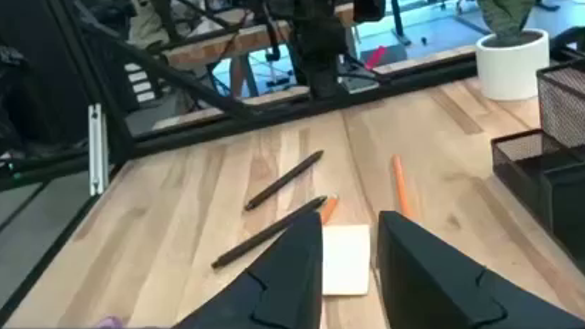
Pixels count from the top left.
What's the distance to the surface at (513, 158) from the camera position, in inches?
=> 18.0 in
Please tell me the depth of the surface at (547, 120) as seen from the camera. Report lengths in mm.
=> 433 mm
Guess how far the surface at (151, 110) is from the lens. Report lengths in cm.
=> 89.9 cm
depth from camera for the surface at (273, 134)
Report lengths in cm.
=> 72.4 cm
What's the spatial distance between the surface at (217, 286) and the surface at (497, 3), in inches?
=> 19.4 in
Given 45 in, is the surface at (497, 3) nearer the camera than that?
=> yes
